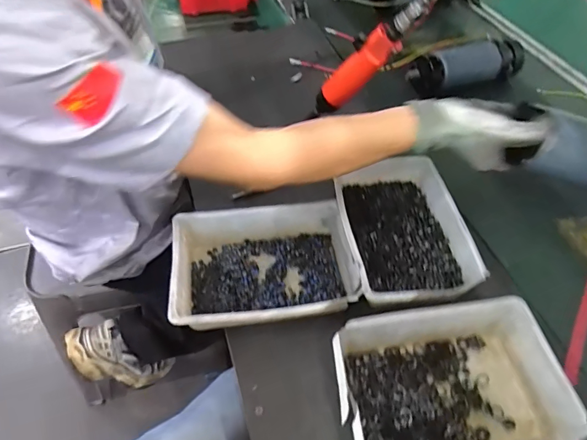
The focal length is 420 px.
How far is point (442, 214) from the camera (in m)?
0.499
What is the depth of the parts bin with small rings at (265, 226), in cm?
48.3
